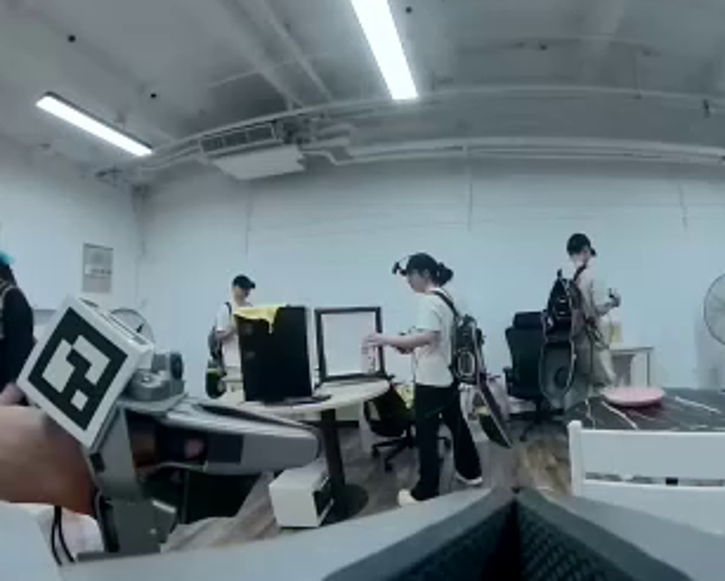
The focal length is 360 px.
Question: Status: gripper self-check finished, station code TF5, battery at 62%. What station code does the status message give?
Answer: The station code is TF5.

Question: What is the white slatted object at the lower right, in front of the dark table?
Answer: It is the back of a white chair.

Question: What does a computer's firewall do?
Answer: Filters network traffic

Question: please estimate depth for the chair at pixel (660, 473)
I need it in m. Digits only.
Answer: 0.48

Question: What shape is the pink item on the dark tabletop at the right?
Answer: Round and flat

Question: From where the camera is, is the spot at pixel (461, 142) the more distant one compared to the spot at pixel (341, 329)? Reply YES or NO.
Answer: YES

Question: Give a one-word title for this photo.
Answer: Workspace

